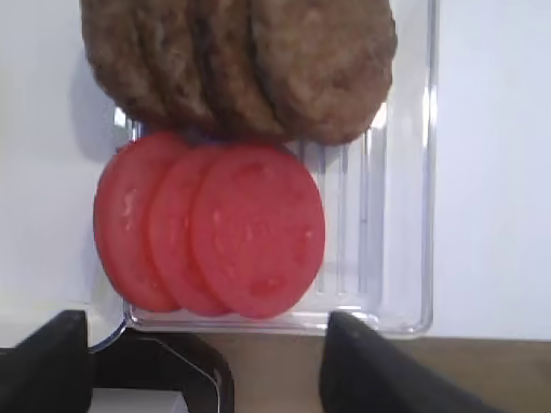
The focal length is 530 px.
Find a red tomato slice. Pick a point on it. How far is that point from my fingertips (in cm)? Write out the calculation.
Where the fingertips would meet: pixel (206, 350), depth ~ 12.2 cm
Red tomato slice: pixel (256, 215), depth ~ 24.4 cm
Forward = object depth - fingertip depth = 24.4 - 12.2 = 12.2 cm
Right of the fingertips ~ 2.3 cm
Down from the fingertips ~ -3.7 cm
Straight-line distance = sqrt(forward**2 + right**2 + down**2) = sqrt(12.2**2 + 2.3**2 + (-3.7)**2) = 13.0 cm
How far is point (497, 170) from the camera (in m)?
0.276
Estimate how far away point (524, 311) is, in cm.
27.5
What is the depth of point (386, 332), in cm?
27.6
